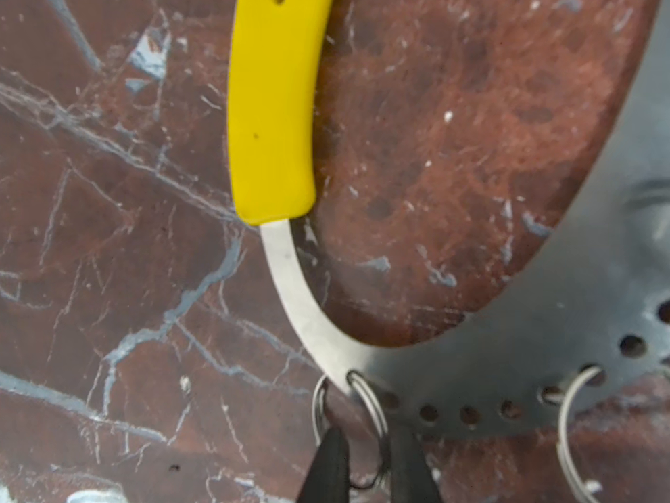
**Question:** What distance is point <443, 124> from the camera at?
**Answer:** Maybe 8.0 cm.

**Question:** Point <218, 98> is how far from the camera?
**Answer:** I'd say 9.8 cm.

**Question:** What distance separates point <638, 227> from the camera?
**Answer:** The camera is 6.8 cm from point <638, 227>.

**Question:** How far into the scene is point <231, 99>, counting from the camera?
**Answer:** Roughly 8.5 cm from the viewpoint.

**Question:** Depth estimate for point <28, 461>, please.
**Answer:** Maybe 17.7 cm.

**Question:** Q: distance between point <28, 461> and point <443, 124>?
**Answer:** Around 18.3 cm.

